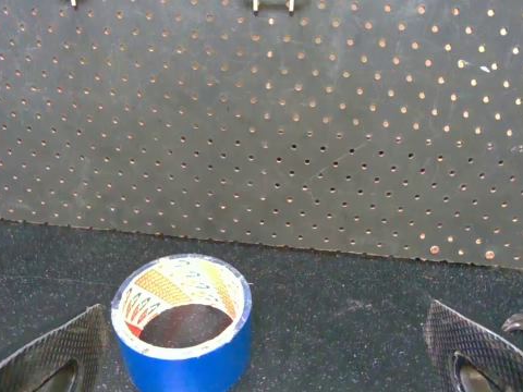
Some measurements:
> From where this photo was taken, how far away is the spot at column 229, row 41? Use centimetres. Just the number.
29.4
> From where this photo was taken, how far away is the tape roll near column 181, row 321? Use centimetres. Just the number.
27.9
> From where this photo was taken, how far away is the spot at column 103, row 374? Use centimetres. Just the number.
24.2
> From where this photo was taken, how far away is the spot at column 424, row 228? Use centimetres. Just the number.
32.8
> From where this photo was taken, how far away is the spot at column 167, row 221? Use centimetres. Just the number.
36.5
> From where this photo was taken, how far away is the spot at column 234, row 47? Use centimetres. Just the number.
29.5
